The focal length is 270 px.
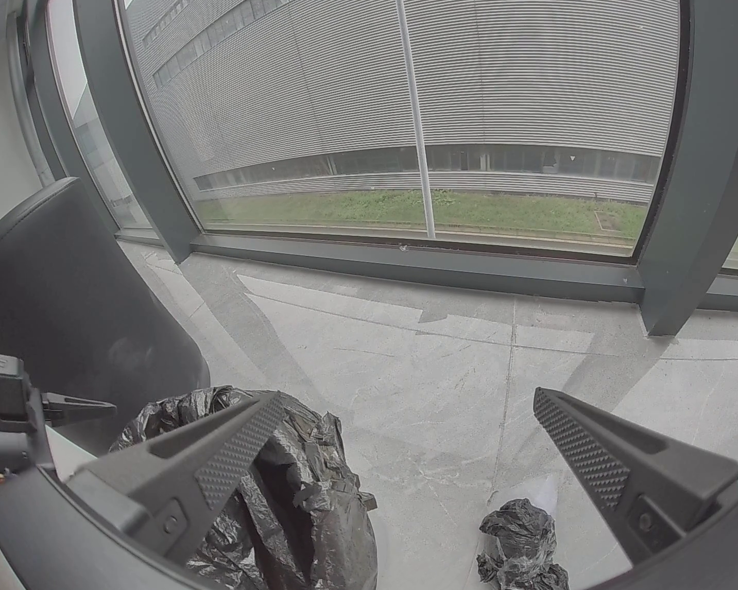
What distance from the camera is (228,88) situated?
0.52m

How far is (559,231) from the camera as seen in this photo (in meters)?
0.44

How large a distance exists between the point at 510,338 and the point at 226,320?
2.100 ft

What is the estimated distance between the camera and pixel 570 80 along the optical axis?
25.8 centimetres

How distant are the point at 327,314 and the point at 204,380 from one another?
11.30 inches

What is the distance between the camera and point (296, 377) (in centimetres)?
48.6

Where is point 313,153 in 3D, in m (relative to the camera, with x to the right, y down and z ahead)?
(-0.134, -0.320, 0.562)

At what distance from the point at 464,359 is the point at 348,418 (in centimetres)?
21.2

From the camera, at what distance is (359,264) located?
0.62 metres

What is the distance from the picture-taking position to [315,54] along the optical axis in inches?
15.48

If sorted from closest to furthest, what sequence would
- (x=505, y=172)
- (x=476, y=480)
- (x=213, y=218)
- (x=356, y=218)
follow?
1. (x=476, y=480)
2. (x=505, y=172)
3. (x=356, y=218)
4. (x=213, y=218)

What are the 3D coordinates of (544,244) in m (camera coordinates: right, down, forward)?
(0.362, -0.097, 0.474)

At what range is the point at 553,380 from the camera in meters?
0.36

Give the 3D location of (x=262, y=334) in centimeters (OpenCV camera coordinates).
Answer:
(-23.5, 9.0, 58.3)

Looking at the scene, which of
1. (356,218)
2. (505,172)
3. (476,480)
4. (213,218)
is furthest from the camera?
(213,218)

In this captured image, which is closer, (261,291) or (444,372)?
(444,372)

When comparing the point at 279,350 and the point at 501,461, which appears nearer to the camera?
the point at 501,461

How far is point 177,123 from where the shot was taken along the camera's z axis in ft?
2.18

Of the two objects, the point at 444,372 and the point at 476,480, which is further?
the point at 444,372

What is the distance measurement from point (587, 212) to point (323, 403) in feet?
1.94

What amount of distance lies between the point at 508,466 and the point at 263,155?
0.81 m

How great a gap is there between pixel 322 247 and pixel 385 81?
0.43 metres

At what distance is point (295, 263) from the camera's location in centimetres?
72.5
